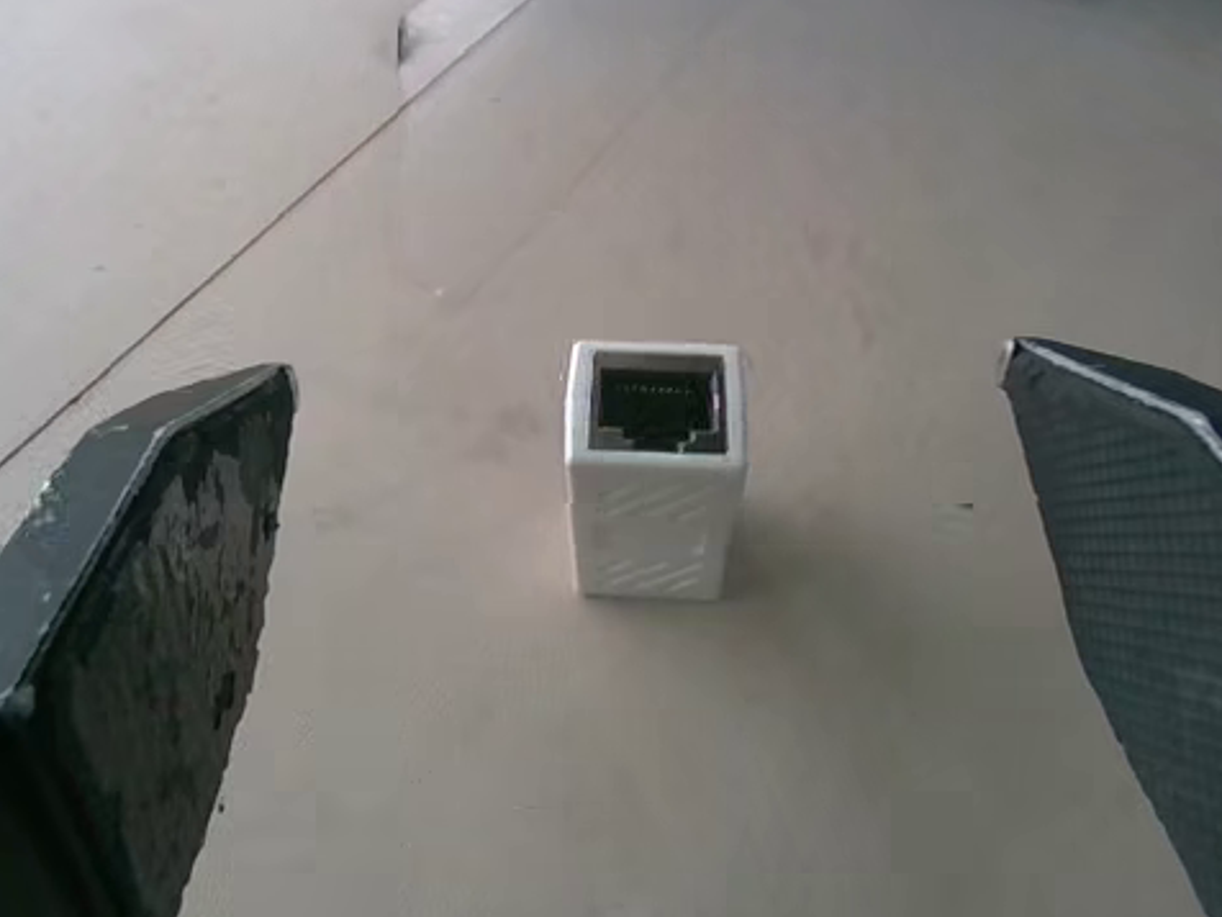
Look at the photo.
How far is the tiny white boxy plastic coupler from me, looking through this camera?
Around 11.7 centimetres.
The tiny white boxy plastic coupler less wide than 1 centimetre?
No.
